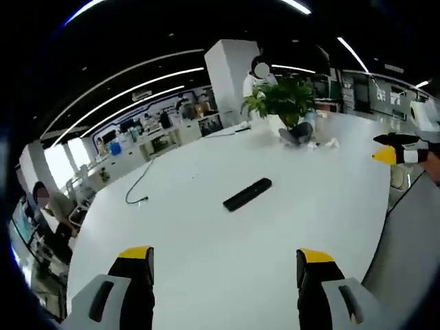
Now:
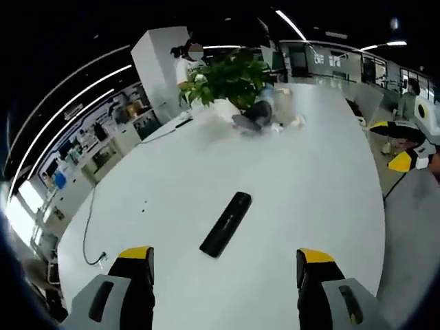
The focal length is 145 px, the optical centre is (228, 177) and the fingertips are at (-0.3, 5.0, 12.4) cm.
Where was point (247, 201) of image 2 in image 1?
[268, 185]
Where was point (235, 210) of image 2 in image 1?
[258, 187]
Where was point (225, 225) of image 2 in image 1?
[247, 194]
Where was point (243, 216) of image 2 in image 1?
[262, 193]
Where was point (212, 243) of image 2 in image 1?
[233, 202]
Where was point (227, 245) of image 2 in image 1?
[243, 206]
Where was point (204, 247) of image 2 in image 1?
[226, 203]
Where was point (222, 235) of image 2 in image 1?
[241, 199]
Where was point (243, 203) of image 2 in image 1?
[265, 184]
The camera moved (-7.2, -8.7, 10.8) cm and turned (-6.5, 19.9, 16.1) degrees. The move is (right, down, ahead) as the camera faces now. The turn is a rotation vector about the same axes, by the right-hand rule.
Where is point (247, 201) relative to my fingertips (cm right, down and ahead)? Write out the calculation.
In image 1: (268, 185)
Lens distortion: small
Without the rotation = (268, 185) rotated by (6.5, -19.9, -16.1) degrees = (216, 164)
Disparity in y = 164 - 201 = -37 px
Pixels from centre = 164 - 177 = -13 px
Depth = (focal length · move down - pixels from centre · move ahead) / disparity = (145 · (-8.7) - (-13) · 10.8) / (-37) = (-1261.5 - (-140.4)) / (-37) = -1121.1 / (-37) = 30.3 cm
Right of the camera ≈ 4.1 cm
Down from the camera ≈ 5.2 cm
Offset = (right, down, depth) - fingertips = (4.1, 5.2, 30.3) - (-0.3, 5.0, 12.4) = (4.4, 0.2, 17.9) cm
Between the fingers? no
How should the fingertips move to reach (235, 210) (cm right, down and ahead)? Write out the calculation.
In image 1: (258, 187)
Lens distortion: small
Without the rotation = (258, 187) rotated by (6.5, -19.9, -16.1) degrees = (207, 169)
Disparity in y = 169 - 210 = -41 px
Pixels from centre = 169 - 177 = -8 px
Depth = (focal length · move down - pixels from centre · move ahead) / disparity = (145 · (-8.7) - (-8) · 10.8) / (-41) = (-1261.5 - (-86.4)) / (-41) = -1175.1 / (-41) = 28.7 cm
Right of the camera = (x - centre x) · depth / focal length = (235 - 228) · 28.7 / 145 = 1.4 cm
Down from the camera = (y - centre y) · depth / focal length = (210 - 177) · 28.7 / 145 = 6.5 cm
Offset = (right, down, depth) - fingertips = (1.4, 6.5, 28.7) - (-0.3, 5.0, 12.4) = (1.7, 1.5, 16.3) cm
Between the fingers? no
